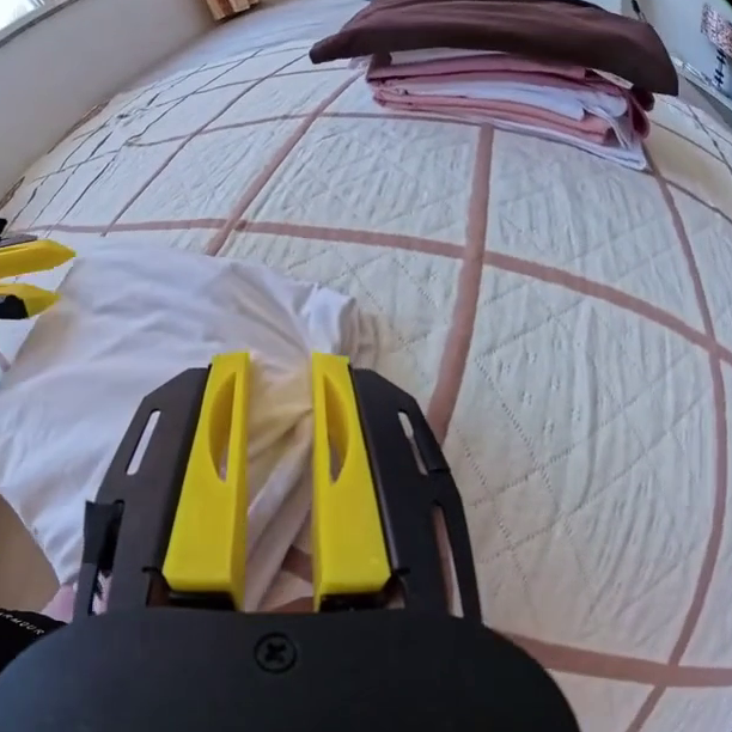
Depth comparison of the spot at pixel (229, 248) and the spot at pixel (330, 160): the farther is the spot at pixel (330, 160).
The camera sees the spot at pixel (428, 146) at a depth of 10.3 inches.
Of the spot at pixel (427, 226) and the spot at pixel (365, 174), the shallower in depth is the spot at pixel (427, 226).
In this image, the depth of the spot at pixel (135, 664) is roughly 1.1 inches.
The camera is separated from the spot at pixel (347, 562) by 2.4 inches.
